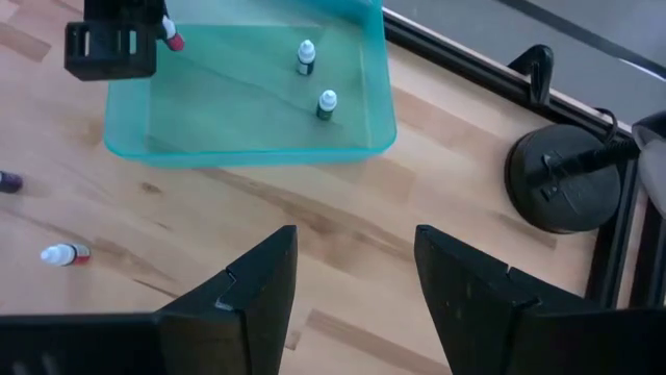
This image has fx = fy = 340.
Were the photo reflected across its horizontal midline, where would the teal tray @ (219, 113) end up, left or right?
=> Left
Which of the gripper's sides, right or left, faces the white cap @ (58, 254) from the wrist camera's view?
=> Left
